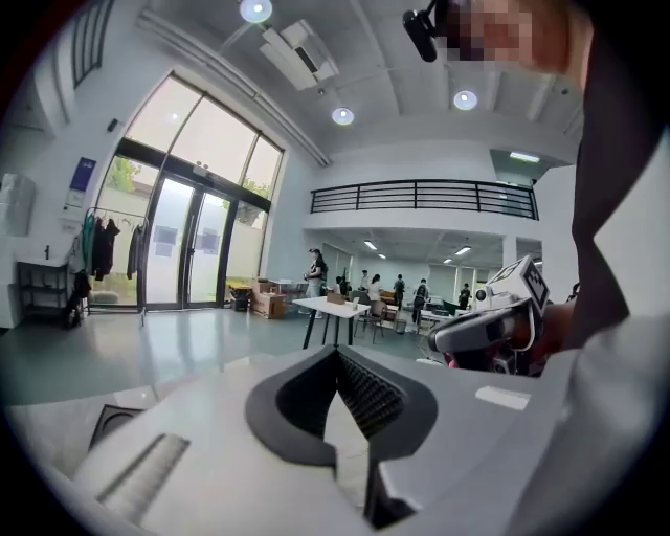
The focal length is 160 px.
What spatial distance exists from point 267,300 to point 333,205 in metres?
3.08

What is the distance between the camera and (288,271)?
4227mm

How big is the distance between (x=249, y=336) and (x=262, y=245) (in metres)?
2.37

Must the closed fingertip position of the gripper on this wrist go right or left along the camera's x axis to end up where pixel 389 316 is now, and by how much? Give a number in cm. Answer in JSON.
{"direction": "right", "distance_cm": 133.3}

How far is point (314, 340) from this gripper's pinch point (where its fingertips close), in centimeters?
247.7

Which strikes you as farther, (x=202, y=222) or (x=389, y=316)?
(x=389, y=316)

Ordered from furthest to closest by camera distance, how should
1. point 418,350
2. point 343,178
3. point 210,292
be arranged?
1. point 343,178
2. point 210,292
3. point 418,350

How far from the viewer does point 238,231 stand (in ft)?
10.34

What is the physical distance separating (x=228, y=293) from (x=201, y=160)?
277.6cm

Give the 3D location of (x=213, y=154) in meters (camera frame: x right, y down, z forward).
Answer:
(-2.407, -2.231, 2.270)

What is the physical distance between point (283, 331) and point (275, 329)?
146 mm

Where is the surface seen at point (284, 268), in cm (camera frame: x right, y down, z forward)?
(-133.8, 5.2, 409.8)

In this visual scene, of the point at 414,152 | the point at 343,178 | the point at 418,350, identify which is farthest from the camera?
the point at 343,178

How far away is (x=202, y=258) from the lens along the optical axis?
2.52 metres

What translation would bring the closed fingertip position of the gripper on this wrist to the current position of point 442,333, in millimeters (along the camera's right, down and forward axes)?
(107, 18, 32)

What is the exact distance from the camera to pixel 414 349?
227.8 cm

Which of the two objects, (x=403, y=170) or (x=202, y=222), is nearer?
(x=202, y=222)

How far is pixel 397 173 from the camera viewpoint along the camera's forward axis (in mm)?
3580

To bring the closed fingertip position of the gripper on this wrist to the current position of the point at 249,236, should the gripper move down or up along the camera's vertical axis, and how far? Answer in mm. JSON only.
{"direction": "up", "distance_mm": 774}

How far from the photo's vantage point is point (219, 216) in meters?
2.71

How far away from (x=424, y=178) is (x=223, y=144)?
4.61 metres

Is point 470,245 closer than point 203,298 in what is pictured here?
No

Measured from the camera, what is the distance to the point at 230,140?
250.8 cm

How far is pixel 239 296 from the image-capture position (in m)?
2.99

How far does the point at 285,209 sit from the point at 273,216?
41.4cm

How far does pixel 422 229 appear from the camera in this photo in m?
3.09

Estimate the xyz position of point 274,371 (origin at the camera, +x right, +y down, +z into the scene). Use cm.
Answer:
(-3.8, 6.7, 8.7)
